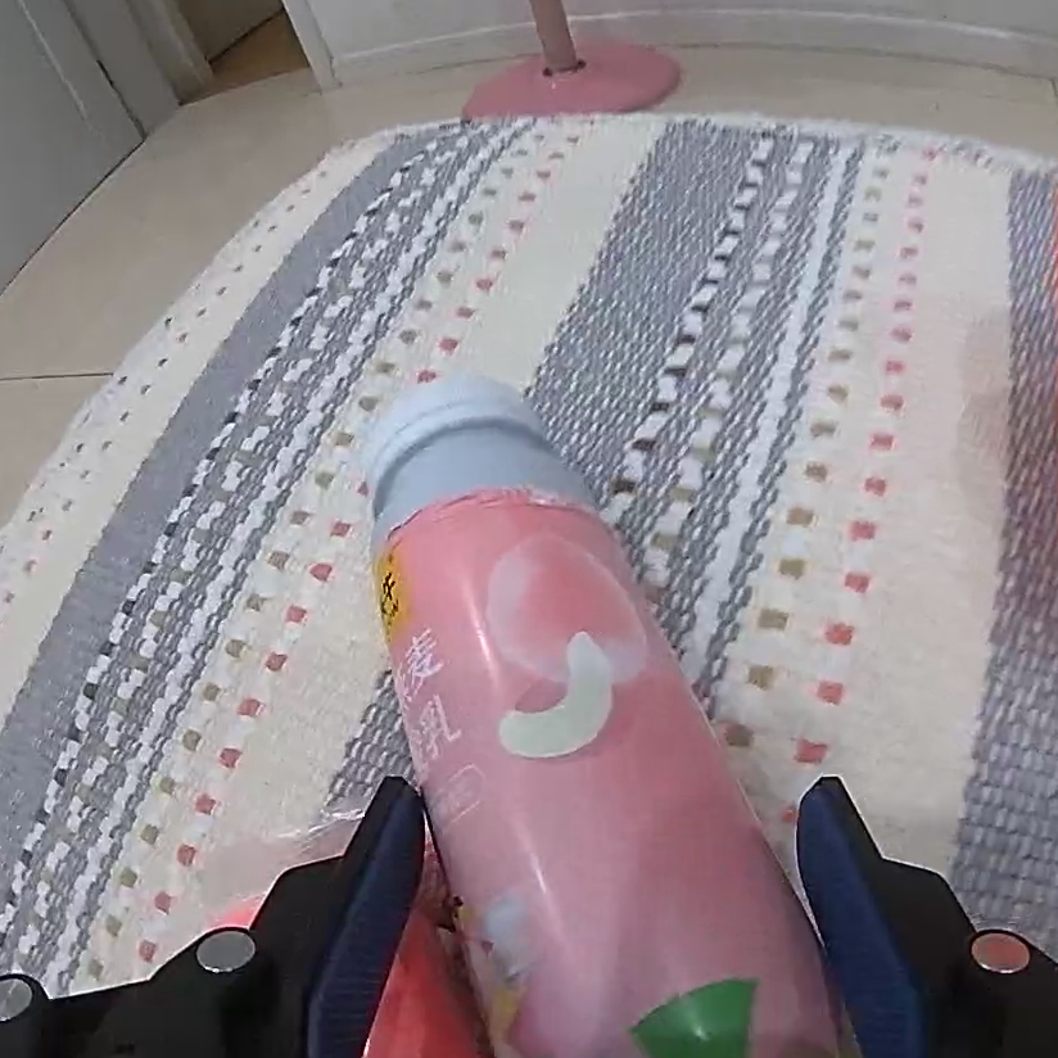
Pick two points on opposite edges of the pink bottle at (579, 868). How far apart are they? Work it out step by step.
Actual size ≈ 4.4 cm
Opposite edges: (458, 926), (743, 790)
Size in pixels = √((743 - 458)² + (926 - 790)²) = 316 px
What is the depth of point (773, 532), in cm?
16.9
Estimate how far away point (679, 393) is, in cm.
19.3
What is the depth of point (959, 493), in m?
0.165
